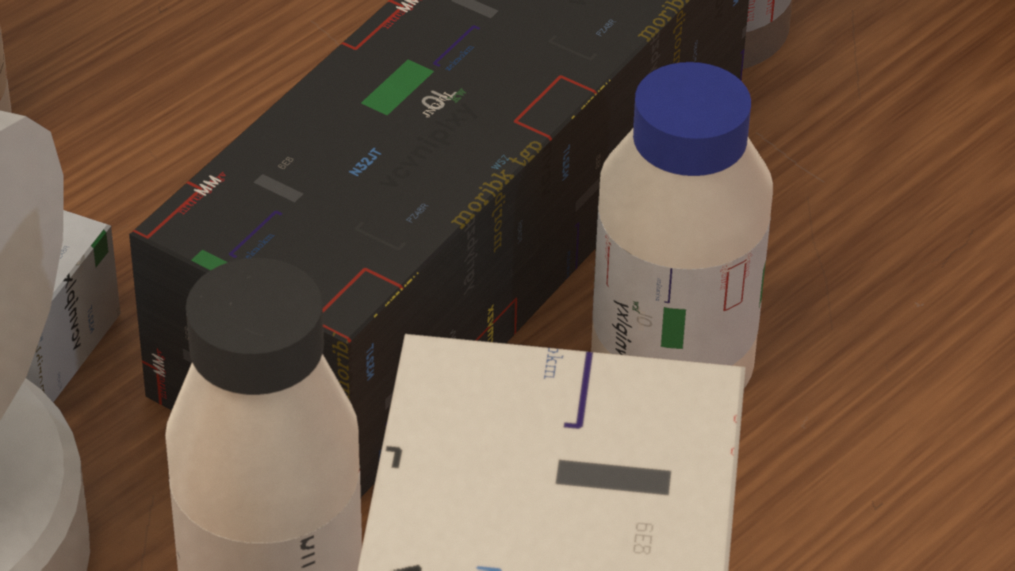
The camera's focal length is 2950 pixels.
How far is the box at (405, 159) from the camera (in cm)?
84.5
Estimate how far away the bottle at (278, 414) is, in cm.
67.0
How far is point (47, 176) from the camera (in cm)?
69.7
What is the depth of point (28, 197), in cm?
68.8
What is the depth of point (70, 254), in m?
0.80
